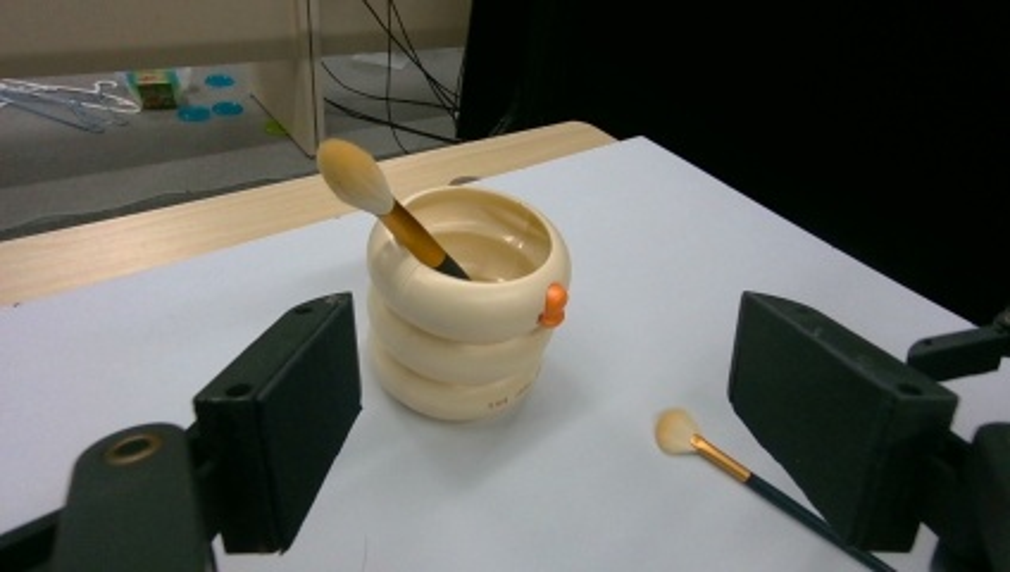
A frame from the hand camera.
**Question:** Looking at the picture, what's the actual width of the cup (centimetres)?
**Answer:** Around 10.1 cm.

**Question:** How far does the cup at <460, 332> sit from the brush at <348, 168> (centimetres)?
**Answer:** Around 8.6 cm.

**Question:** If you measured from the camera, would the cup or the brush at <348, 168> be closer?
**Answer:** The brush.

